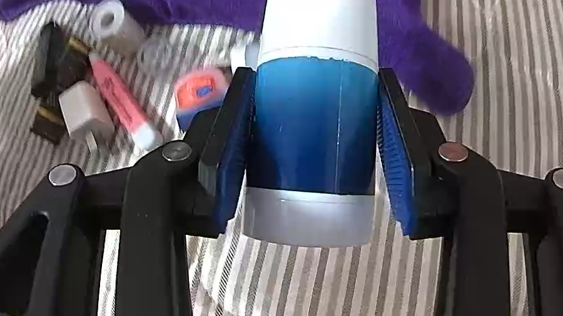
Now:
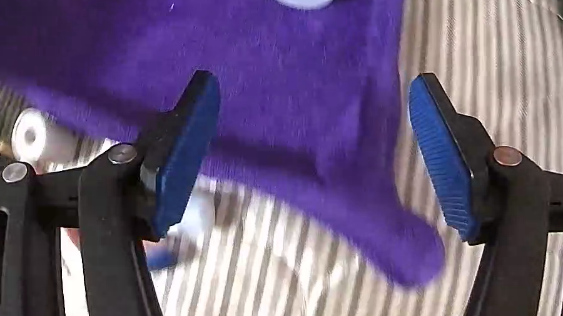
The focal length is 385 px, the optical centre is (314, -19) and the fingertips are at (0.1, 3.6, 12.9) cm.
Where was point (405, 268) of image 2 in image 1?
[446, 88]
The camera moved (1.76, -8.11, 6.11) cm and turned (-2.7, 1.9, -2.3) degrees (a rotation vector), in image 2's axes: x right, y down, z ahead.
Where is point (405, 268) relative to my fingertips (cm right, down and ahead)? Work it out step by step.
In image 1: (446, 88)
Lens distortion: too large to triangulate
Depth by eye ≈ 13.5 cm
Right of the camera ≈ 4.1 cm
Down from the camera ≈ 13.0 cm
Offset = (right, down, depth) - fingertips = (4.1, 13.0, 13.5) - (0.1, 3.6, 12.9) = (4.0, 9.4, 0.6) cm
Between the fingers? no
